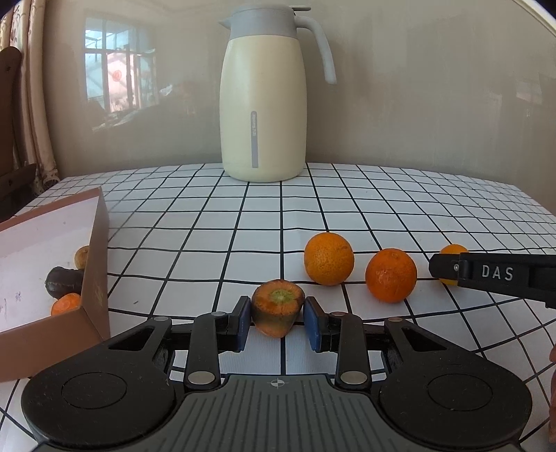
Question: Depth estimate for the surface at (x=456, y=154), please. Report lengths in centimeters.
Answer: The surface at (x=456, y=154) sits about 45.7cm away.

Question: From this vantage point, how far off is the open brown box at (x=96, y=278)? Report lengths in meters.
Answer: 0.151m or so.

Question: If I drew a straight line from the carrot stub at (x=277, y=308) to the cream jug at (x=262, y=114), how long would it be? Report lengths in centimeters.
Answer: I get 27.0cm.

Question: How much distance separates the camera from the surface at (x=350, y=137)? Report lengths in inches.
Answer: 18.0in, roughly.

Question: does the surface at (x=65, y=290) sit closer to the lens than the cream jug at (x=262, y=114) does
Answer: yes

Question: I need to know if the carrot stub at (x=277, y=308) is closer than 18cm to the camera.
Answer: yes

